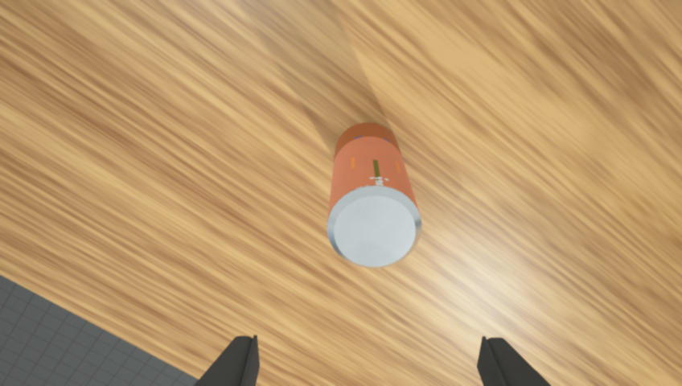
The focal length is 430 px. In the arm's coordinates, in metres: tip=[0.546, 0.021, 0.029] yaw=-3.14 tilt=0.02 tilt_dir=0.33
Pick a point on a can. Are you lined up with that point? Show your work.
Can: at (371, 199)
Spot straight below the gripper: (361, 209)
Gap right in the image ≈ 0.005 m
Gap up in the image ≈ 0.006 m
Image right, in the arm's axes = (cos(yaw), sin(yaw)) = (cos(-3.14), sin(-3.14)) = (-1.000, -0.002)
Image up, in the arm's axes = (-sin(yaw), cos(yaw)) = (0.002, -1.000)
Move = gap right · image right + gap up · image up = 0.005 · (-1.000, -0.002) + 0.006 · (0.002, -1.000) = (-0.005, -0.006) m
New position = tip + move = (0.546, 0.021) + (-0.005, -0.006) = (0.541, 0.015) m
Distance to move = √((-0.005)² + (-0.006)²) = 0.008 m
Lined up (within 0.02 m)? 0.008 < 0.02, so yes
